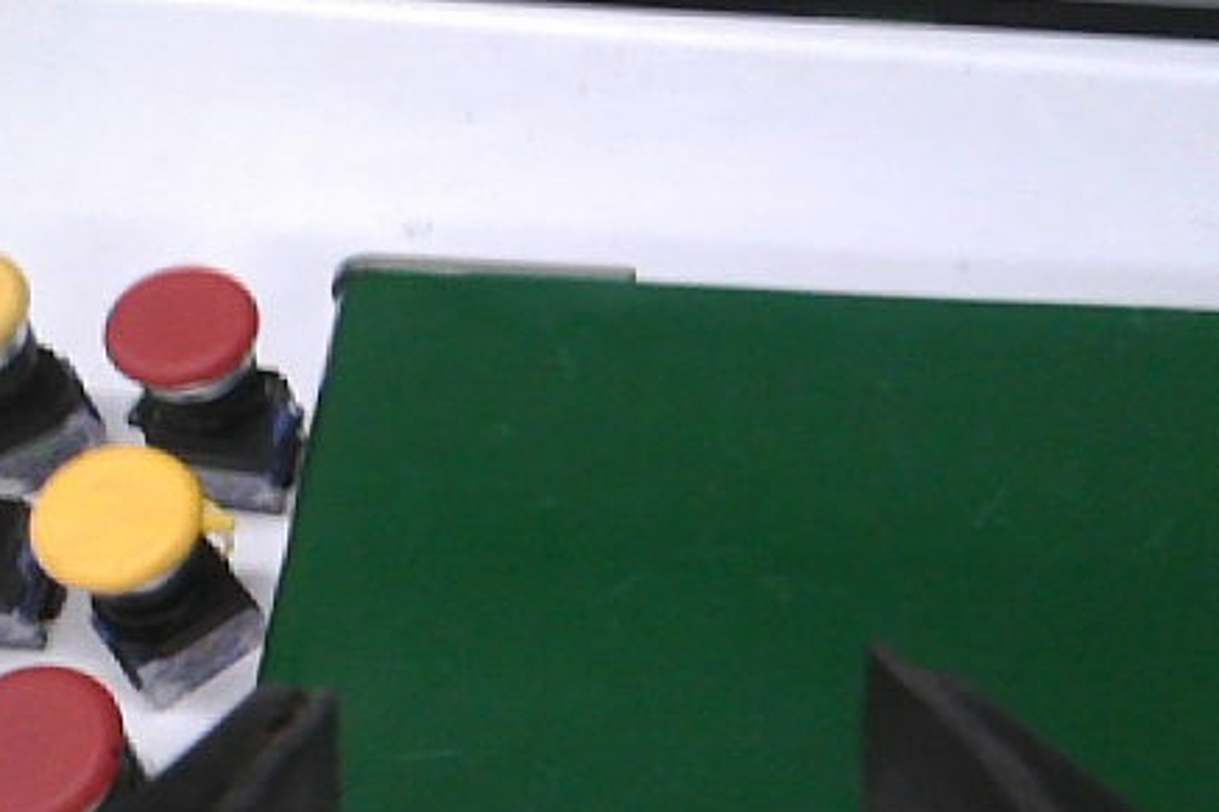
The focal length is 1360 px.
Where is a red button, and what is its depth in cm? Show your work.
Position in the image: (185, 325)
Endpoints: (107, 329), (255, 329)
Span in pixels = 255 − 107 = 148 px
Real span ≈ 3.6 cm
Depth = focal length × real span ÷ span in pixels = 1360 × 3.6 ÷ 148 = 33.1 cm
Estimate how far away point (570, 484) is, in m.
0.324
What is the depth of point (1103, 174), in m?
0.465
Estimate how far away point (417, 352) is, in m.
0.343
